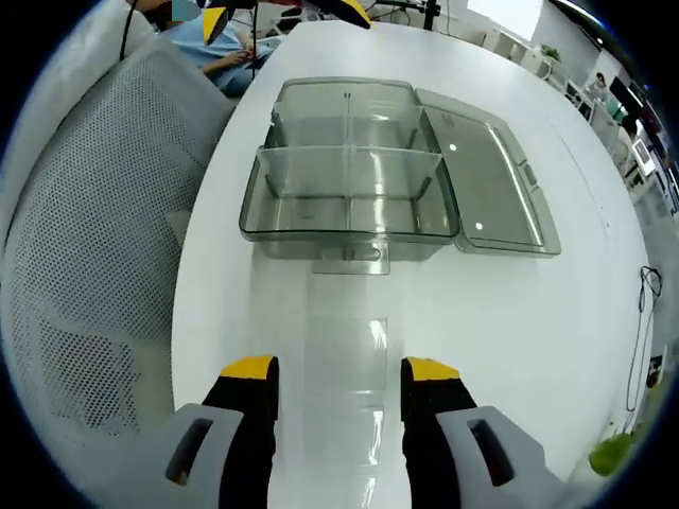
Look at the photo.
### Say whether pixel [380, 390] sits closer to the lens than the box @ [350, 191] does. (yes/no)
Yes.

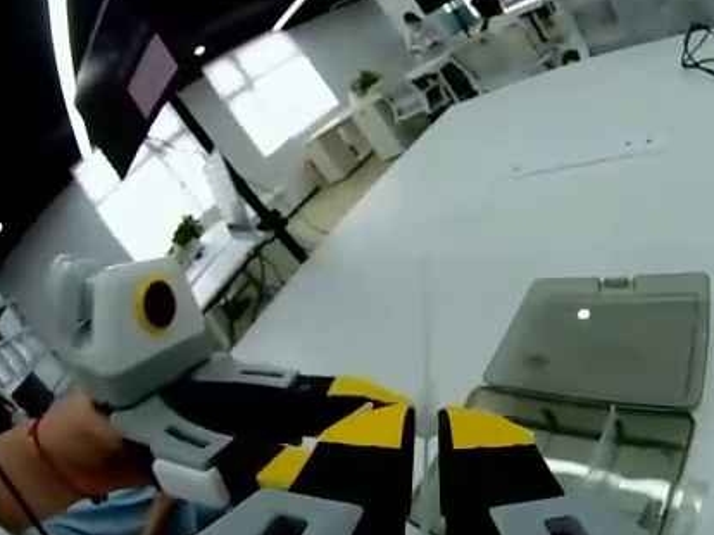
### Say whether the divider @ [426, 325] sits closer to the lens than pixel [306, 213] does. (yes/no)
Yes.

